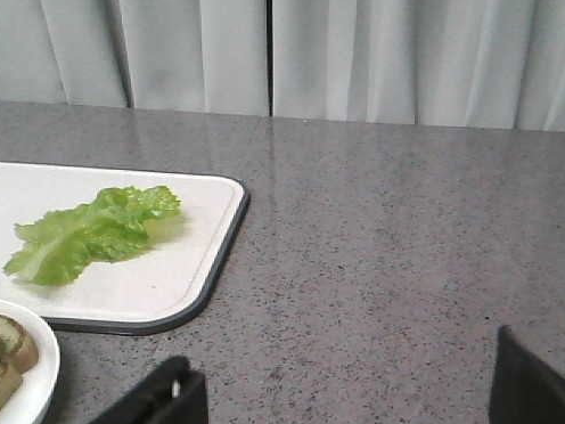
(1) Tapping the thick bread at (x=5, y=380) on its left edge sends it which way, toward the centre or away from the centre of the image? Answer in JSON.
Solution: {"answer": "toward the centre"}
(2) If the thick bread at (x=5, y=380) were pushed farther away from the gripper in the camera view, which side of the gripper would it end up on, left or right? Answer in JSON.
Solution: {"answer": "left"}
